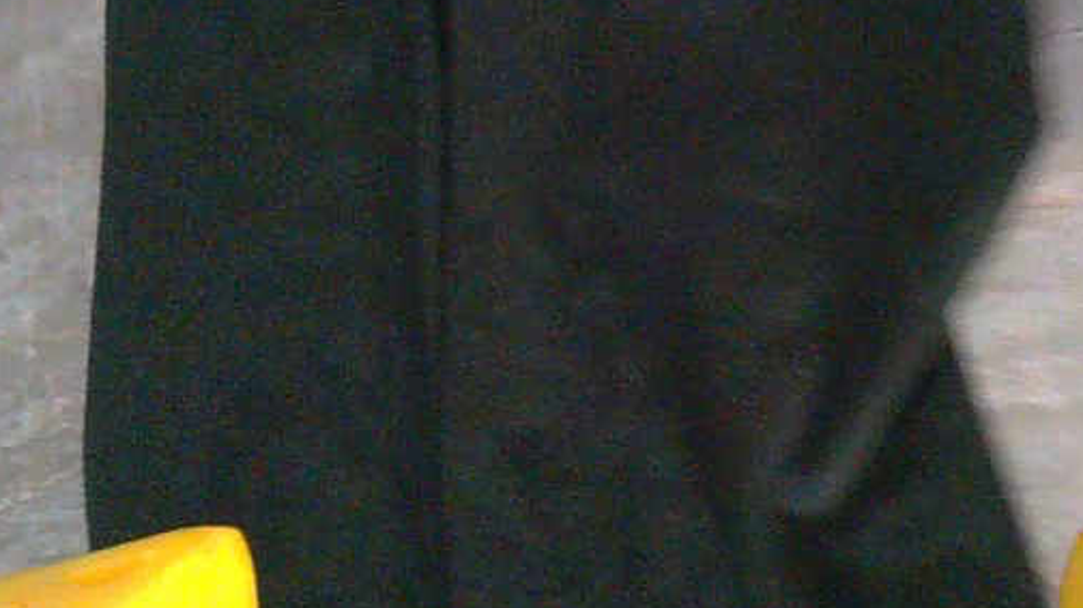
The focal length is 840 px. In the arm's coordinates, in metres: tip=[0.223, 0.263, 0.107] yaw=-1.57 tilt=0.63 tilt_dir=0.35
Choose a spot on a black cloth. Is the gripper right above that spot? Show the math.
Black cloth: pixel (572, 123)
Going straight down, the gripper lands at: (759, 470)
Error right in the image ≈ -0.043 m
Error up in the image ≈ 0.080 m
Image right, in the arm's axes = (cos(yaw), sin(yaw)) = (cos(-1.57), sin(-1.57)) = (0.001, -1.000)
Image up, in the arm's axes = (-sin(yaw), cos(yaw)) = (1.000, 0.001)
Move = error right × image right + error up × image up = -0.043 × (0.001, -1.000) + 0.080 × (1.000, 0.001) = (0.080, 0.043) m
Target = tip + move = (0.223, 0.263) + (0.080, 0.043) = (0.303, 0.306) m
Distance to move = √(0.080² + 0.043²) = 0.091 m
Lined up (within 0.02 m)? 0.091 ≥ 0.02, so no
